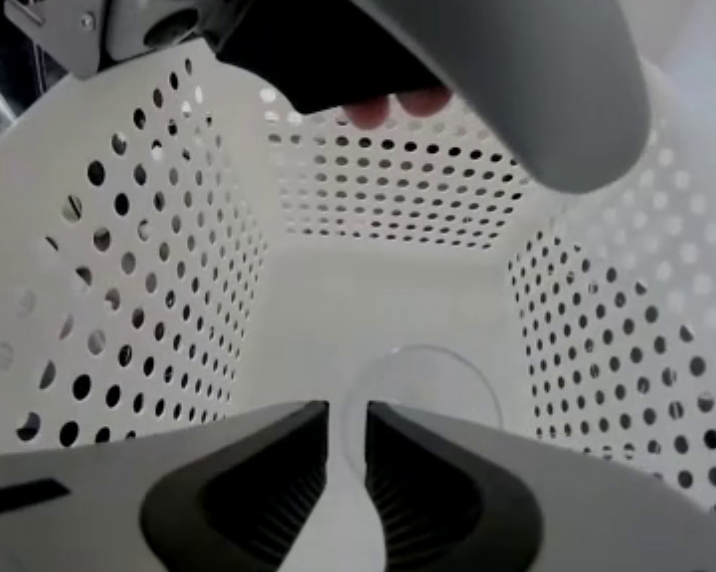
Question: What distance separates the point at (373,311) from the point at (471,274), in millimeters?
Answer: 103

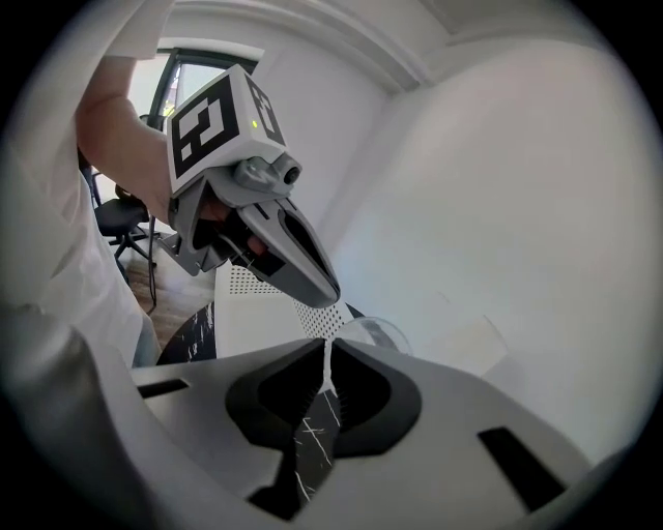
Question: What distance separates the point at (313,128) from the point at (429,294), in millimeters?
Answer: 1371

